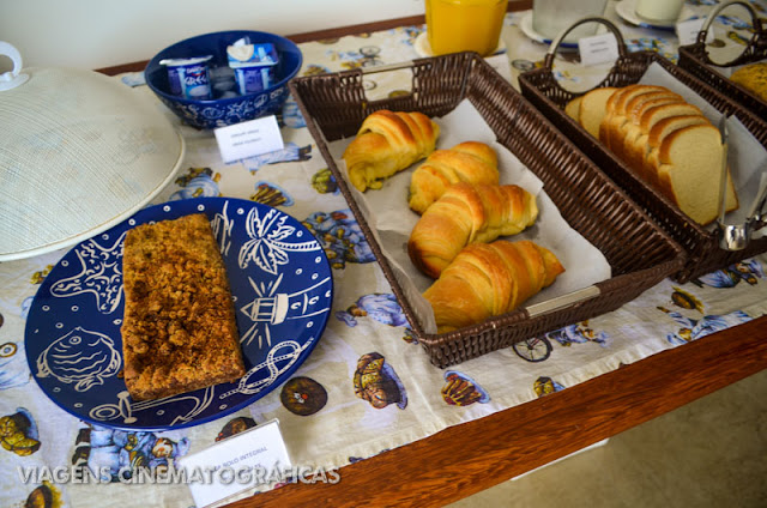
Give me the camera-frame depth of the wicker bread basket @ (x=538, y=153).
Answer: The distance between the lens and the wicker bread basket @ (x=538, y=153) is 644 mm.
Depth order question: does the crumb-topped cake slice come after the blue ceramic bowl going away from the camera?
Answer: no
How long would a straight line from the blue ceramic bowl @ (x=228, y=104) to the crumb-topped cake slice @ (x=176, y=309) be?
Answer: Measured in 3D, the distance from the blue ceramic bowl @ (x=228, y=104) to the crumb-topped cake slice @ (x=176, y=309) is 266 mm.
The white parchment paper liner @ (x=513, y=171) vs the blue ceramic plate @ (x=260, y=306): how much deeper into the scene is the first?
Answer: The extra depth of the white parchment paper liner @ (x=513, y=171) over the blue ceramic plate @ (x=260, y=306) is 122 mm.
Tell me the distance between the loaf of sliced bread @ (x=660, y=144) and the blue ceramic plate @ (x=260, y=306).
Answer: The estimated distance from the blue ceramic plate @ (x=260, y=306) to the loaf of sliced bread @ (x=660, y=144) is 433 mm.
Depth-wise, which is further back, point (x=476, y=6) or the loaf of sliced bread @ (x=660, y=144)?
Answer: Comparing how far point (x=476, y=6) and the loaf of sliced bread @ (x=660, y=144) are from the camera, the farther is point (x=476, y=6).
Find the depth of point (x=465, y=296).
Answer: The depth at point (x=465, y=296) is 501 mm.
